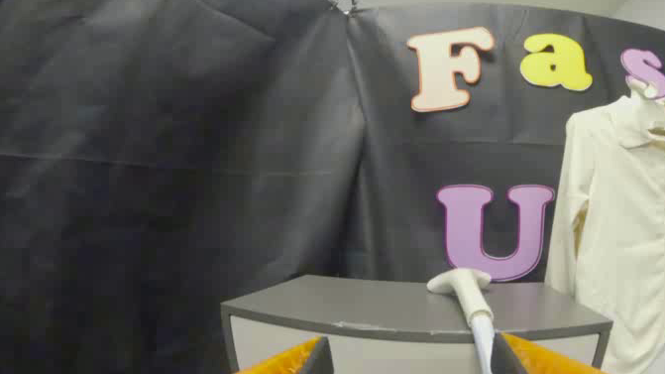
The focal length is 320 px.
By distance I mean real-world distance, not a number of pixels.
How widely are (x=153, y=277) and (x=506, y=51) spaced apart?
3.726 ft

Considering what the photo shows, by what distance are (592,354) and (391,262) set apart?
0.638 m

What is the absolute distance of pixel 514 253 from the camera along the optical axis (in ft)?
2.372

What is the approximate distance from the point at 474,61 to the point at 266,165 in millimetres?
681

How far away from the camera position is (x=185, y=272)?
1.875ft

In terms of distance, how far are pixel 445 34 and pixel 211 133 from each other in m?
0.769

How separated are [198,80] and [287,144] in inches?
10.97

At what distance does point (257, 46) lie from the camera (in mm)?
700

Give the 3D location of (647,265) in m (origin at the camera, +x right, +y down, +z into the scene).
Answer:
(0.513, 0.148, 0.333)

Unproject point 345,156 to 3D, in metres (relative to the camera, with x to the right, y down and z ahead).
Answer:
(0.031, -0.092, 0.846)

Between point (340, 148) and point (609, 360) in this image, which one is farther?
point (340, 148)

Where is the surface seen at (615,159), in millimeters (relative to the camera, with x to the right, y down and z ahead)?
(486, -68, 407)

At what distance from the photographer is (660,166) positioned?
363mm

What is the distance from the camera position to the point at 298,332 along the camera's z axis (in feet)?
1.251

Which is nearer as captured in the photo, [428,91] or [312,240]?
[312,240]

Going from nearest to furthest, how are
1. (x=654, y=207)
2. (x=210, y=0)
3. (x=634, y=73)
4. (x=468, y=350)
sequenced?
1. (x=468, y=350)
2. (x=654, y=207)
3. (x=210, y=0)
4. (x=634, y=73)

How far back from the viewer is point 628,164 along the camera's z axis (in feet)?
1.293

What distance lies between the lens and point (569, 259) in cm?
41.5

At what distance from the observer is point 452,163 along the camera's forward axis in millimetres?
832

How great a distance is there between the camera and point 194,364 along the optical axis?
549 mm

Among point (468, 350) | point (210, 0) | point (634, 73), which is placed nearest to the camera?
point (468, 350)

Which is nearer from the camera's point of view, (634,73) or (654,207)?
(654,207)

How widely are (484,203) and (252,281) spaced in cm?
60.8
